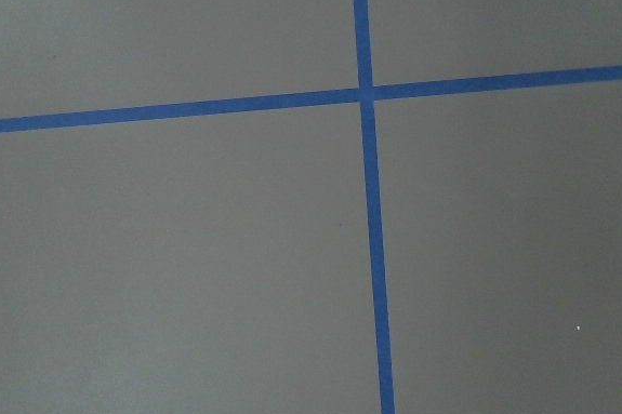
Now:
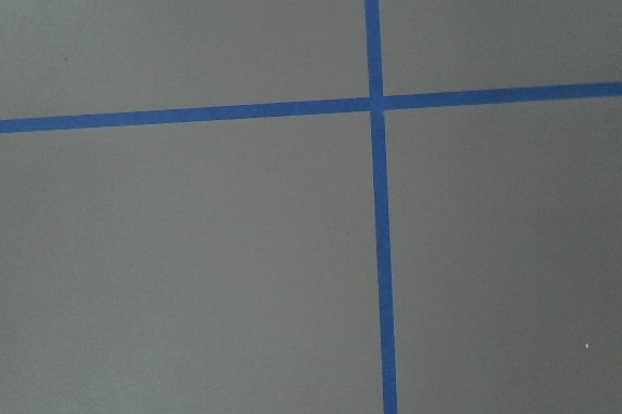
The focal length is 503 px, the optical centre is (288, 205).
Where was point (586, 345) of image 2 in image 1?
[576, 327]
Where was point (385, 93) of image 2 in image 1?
[375, 83]
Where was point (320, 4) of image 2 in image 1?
out of view
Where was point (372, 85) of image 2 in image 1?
[362, 76]
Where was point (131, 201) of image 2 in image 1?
[125, 197]
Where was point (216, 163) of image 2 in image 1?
[209, 158]
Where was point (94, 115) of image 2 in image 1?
[85, 112]
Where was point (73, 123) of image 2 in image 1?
[64, 121]
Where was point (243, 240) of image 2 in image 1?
[238, 233]
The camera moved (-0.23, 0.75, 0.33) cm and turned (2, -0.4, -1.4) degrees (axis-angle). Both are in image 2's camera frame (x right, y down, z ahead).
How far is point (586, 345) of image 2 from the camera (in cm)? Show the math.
Match in image 1: (576, 327)
Lens distortion: small
Corrected for the turn = (576, 327) rotated by (-2, 0.4, 1.4) degrees = (580, 353)
Disparity in y = 353 − 345 = 8 px, too small to triangulate
Estimated depth ≈ 35.5 cm
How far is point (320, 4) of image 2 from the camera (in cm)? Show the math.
Match in image 1: out of view, so can't triangulate
Estimated depth ≈ 35.6 cm
